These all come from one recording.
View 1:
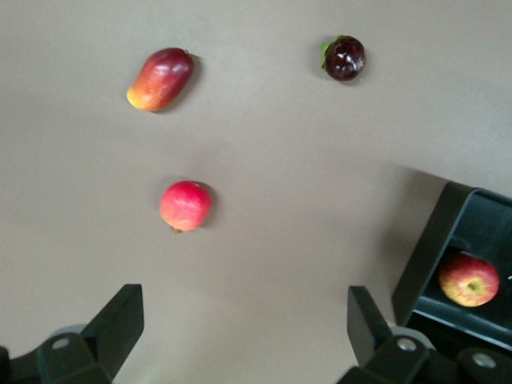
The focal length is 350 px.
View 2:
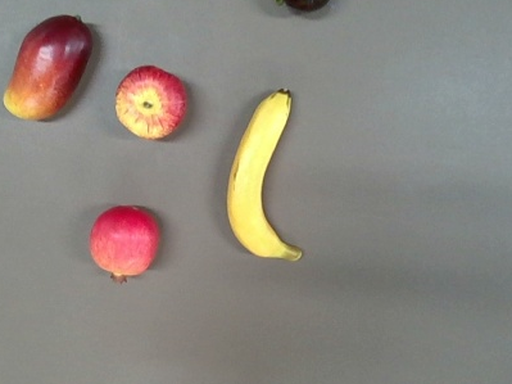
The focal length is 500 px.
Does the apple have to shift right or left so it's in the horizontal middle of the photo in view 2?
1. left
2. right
2

